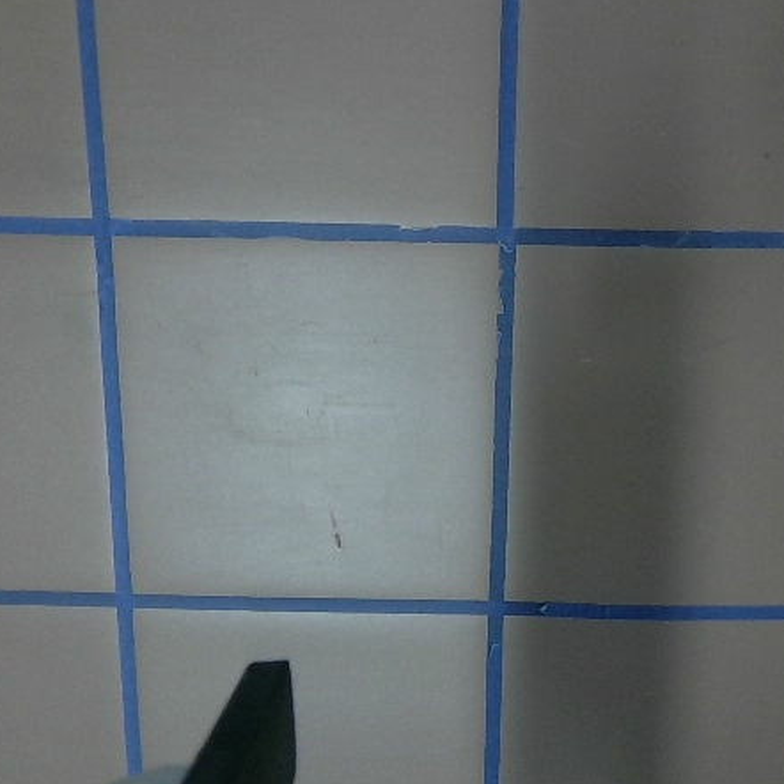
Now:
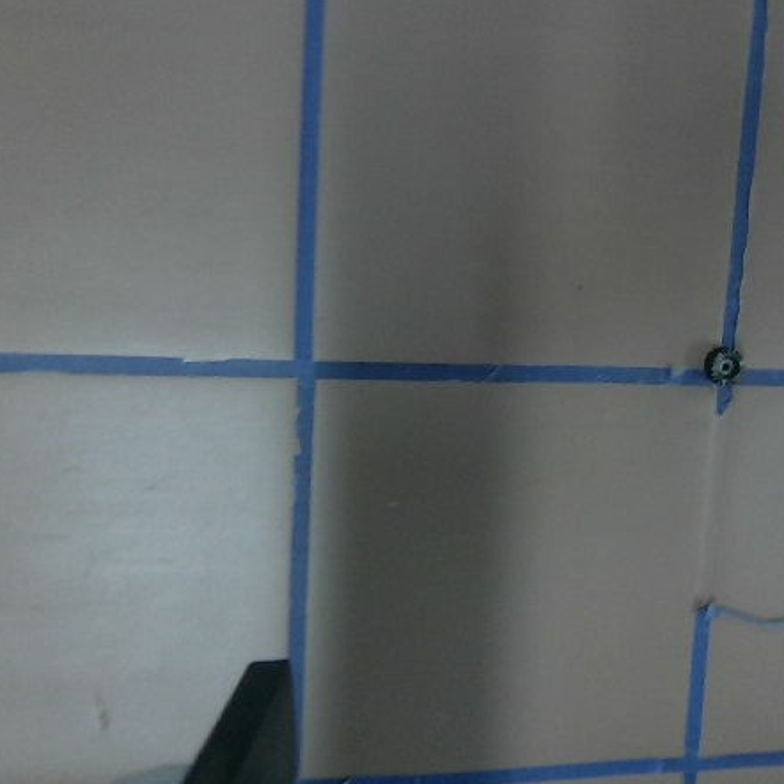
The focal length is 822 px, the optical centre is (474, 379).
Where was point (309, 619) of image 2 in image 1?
[509, 462]
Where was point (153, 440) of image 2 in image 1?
[377, 299]
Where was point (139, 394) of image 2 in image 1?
[365, 258]
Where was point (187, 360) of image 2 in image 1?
[403, 227]
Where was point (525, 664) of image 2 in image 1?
[705, 513]
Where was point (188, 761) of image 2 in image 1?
[405, 581]
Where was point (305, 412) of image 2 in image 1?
[508, 274]
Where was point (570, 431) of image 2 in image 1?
[754, 294]
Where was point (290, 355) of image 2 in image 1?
[493, 223]
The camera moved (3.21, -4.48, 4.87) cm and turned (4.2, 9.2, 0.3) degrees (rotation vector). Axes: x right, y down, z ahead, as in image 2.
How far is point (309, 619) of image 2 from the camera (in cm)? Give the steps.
Match in image 1: (509, 462)
Lens distortion: small
With the camera's turn undone = (509, 462) rotated by (-4.2, -9.2, -0.3) degrees = (377, 524)
Disparity in y = 524 - 619 = -95 px
Pixels from centre = 524 - 379 = 145 px
Depth = (focal length * move down - pixels from centre * move ahead) / disparity = (822 * (-4.48) - 145 * 4.87) / (-95) = (-3682.56 - 706.15) / (-95) = -4388.71 / (-95) = 46.2 cm
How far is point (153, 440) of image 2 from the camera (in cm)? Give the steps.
Match in image 1: (377, 299)
Lens distortion: small
With the camera's turn undone = (377, 299) rotated by (-4.2, -9.2, -0.3) degrees = (240, 359)
Disparity in x = 240 - 153 = 87 px
Pixels from centre = 240 - 474 = -234 px
Depth = (focal length * move right - pixels from centre * move ahead) / disparity = (822 * 3.21 - (-234) * 4.87) / 87 = (2638.62 - (-1139.58)) / 87 = 3778.2 / 87 = 43.4 cm
